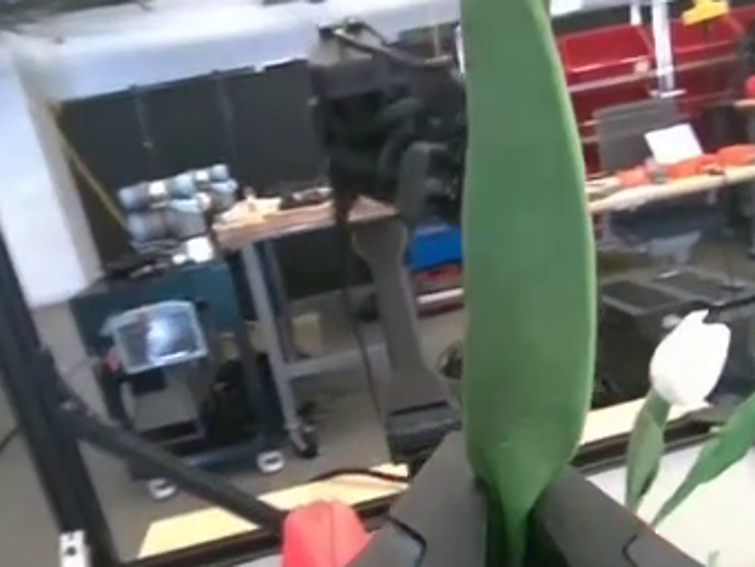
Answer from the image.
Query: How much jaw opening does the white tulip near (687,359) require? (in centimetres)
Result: 3.2 centimetres.
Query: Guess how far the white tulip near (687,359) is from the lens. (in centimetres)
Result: 34.4 centimetres.
